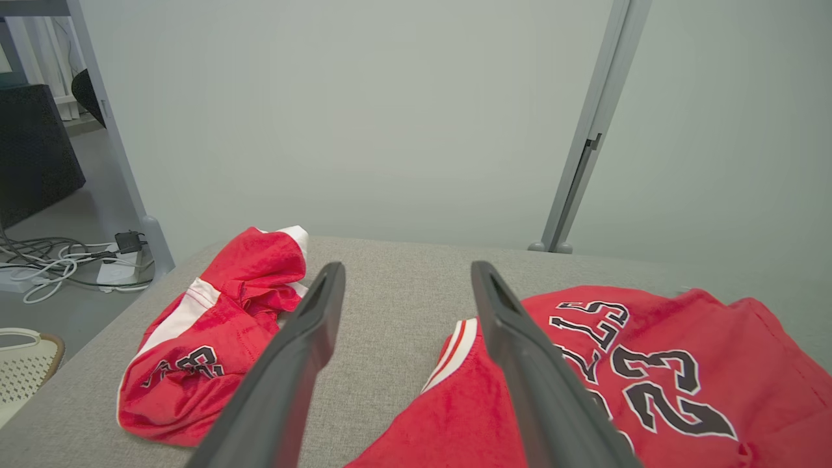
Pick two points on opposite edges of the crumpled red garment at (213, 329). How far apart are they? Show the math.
Physical size ≈ 19.6 cm
Endpoints: (138, 436), (285, 228)
Size in the image = √((285 − 138)² + (436 − 228)²) = 255 px
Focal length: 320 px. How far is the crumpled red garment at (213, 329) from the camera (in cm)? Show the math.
Depth = focal length × physical size ÷ size in the image = 320 × 19.6 ÷ 255 = 24.6 cm
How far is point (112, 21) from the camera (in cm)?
54.3
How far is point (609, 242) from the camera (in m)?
0.779
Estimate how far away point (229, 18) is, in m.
0.549
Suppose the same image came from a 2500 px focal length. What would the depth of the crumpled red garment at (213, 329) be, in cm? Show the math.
Depth = focal length × physical size ÷ size in the image = 2500 × 19.6 ÷ 255 = 192.2 cm
